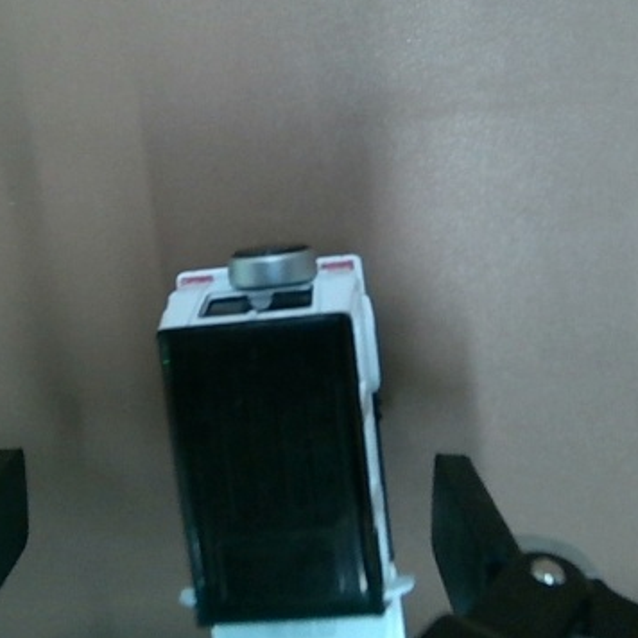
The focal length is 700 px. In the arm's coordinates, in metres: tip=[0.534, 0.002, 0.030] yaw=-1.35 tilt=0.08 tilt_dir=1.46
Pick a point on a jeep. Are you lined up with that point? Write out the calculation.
Jeep: at (278, 475)
Where the gripper would land: (236, 472)
Error right in the image ≈ 0.012 m
Error up in the image ≈ 0.008 m
Image right, in the arm's axes = (cos(yaw), sin(yaw)) = (cos(-1.35), sin(-1.35)) = (0.219, -0.976)
Image up, in the arm's axes = (-sin(yaw), cos(yaw)) = (0.976, 0.219)
Move = error right · image right + error up · image up = 0.012 · (0.219, -0.976) + 0.008 · (0.976, 0.219) = (0.010, -0.010) m
Target = tip + move = (0.534, 0.002) + (0.010, -0.010) = (0.544, -0.008) m
Length of the move = √(0.010² + (-0.010)²) = 0.014 m
Lined up (within 0.02 m)? 0.014 < 0.02, so yes
